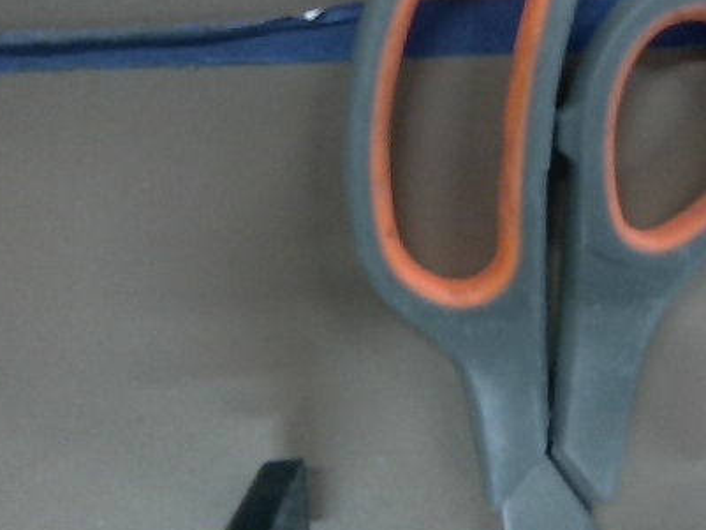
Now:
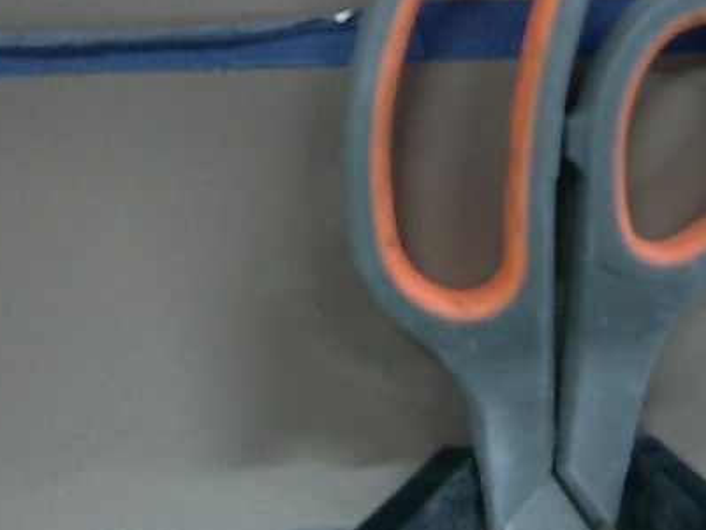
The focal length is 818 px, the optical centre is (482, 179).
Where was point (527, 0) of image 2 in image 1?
out of view
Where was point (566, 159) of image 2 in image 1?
[557, 151]
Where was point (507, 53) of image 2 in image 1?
[499, 50]
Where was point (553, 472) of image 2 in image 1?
[548, 453]
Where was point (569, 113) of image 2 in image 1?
[560, 107]
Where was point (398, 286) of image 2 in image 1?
[397, 275]
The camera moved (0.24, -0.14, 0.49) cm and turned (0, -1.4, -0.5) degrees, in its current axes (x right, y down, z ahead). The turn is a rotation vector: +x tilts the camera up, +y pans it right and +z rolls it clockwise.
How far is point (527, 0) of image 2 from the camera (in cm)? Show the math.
Match in image 1: out of view, so can't triangulate
Depth by eye ≈ 13.7 cm
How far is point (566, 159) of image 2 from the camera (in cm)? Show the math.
Match in image 1: (557, 151)
Lens distortion: small
With the camera's turn undone = (557, 151) rotated by (0, 1.4, 0.5) degrees = (577, 152)
Parallax in x = 577 − 566 = 11 px
Pixels from centre = 577 − 482 = 95 px
Depth = (focal length × move right − pixels from centre × move ahead) ÷ parallax = (818 × 0.24 − 95 × 0.49) ÷ 11 = (196.32 − 46.55) ÷ 11 = 149.77 ÷ 11 = 13.6 cm
